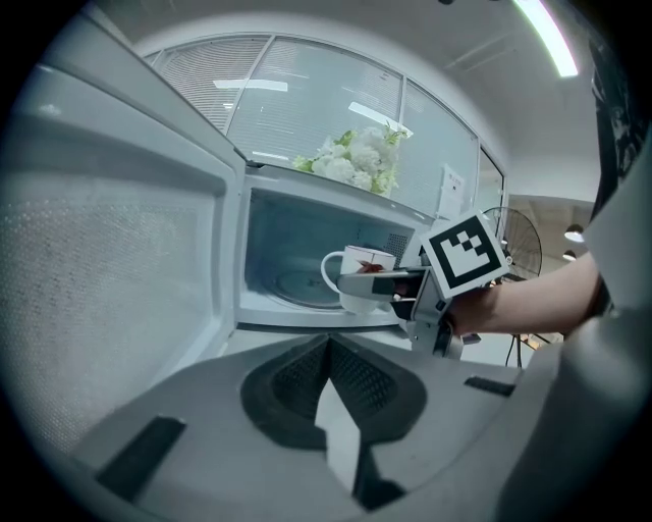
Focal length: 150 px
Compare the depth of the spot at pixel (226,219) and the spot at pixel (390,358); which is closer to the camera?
the spot at pixel (390,358)
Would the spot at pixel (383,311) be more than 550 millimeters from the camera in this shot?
no
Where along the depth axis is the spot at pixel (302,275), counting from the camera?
roughly 397 millimeters
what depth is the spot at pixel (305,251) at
roughly 490 millimeters
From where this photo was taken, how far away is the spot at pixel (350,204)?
roughly 217 millimeters
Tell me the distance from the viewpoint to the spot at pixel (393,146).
roughly 217 millimeters
